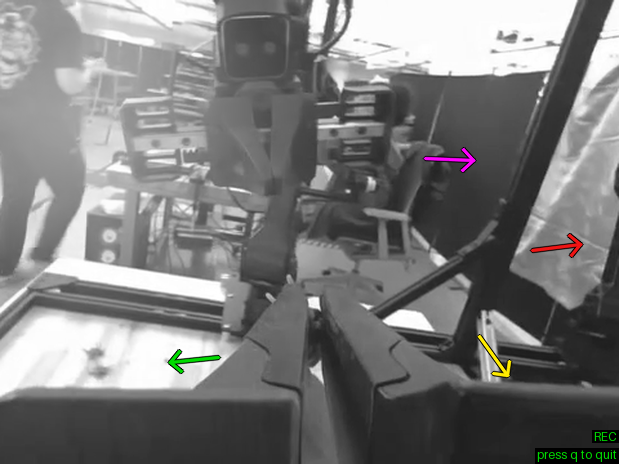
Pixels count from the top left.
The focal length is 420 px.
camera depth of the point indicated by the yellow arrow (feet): 2.5
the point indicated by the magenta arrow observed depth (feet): 11.6
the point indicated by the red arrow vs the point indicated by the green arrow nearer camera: point indicated by the green arrow
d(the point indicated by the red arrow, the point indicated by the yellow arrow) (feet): 6.7
